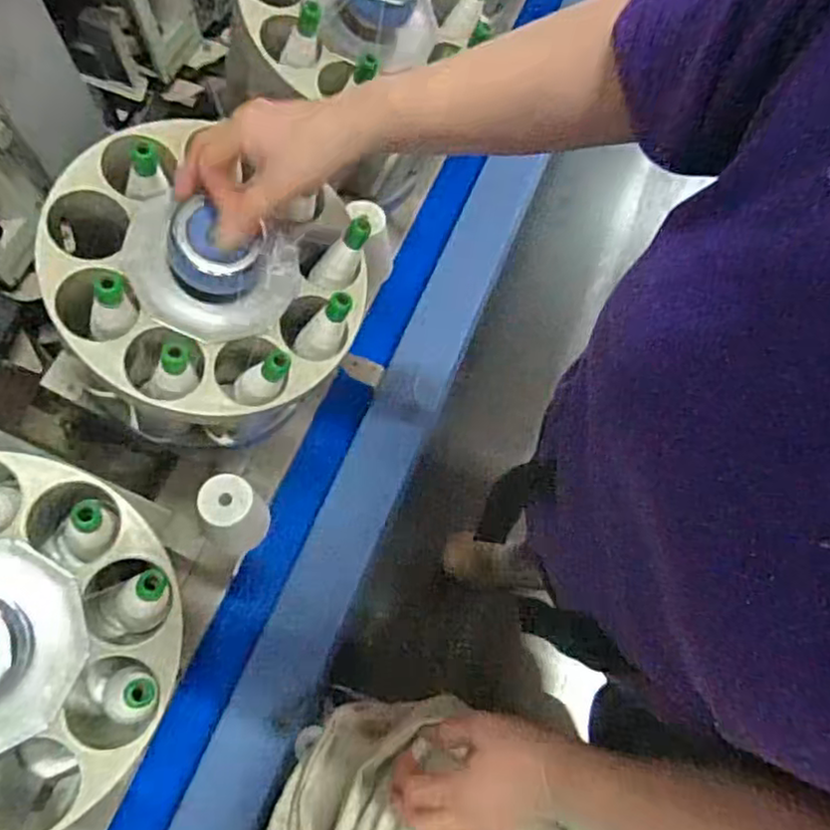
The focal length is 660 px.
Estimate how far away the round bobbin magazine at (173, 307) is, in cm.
53.7
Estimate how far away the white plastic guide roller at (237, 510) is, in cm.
60.3
